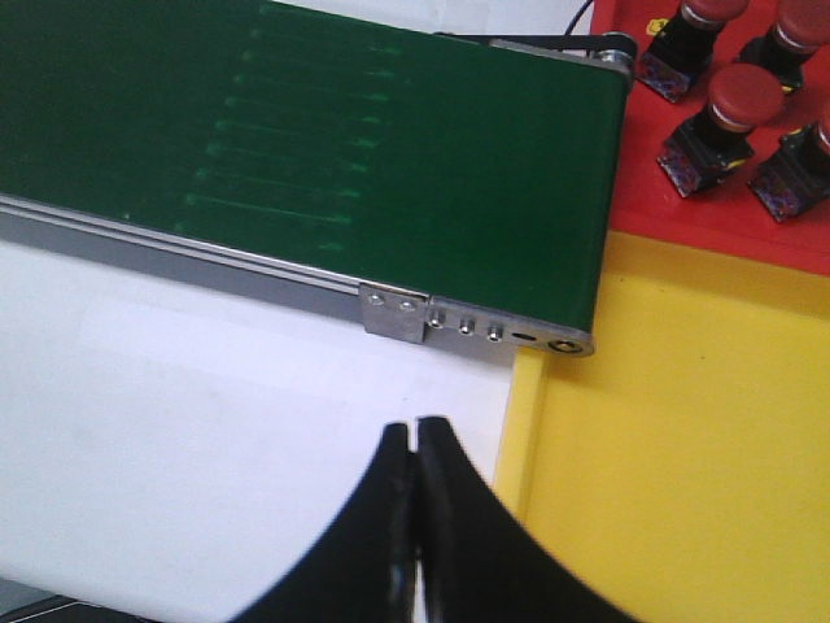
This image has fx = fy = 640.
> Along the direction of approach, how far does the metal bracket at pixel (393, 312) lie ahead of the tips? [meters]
around 0.196 m
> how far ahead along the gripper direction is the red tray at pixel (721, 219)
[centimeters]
around 28.6 cm
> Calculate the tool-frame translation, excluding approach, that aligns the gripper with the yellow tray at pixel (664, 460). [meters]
right: 0.130 m / down: 0.129 m
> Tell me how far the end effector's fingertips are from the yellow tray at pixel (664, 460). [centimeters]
around 26.4 cm
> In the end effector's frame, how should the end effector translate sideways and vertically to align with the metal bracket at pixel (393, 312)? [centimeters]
left: 1.3 cm / down: 4.8 cm
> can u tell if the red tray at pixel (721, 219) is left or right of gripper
right
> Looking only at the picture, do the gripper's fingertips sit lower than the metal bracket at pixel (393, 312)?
yes
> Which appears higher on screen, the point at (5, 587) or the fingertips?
the fingertips
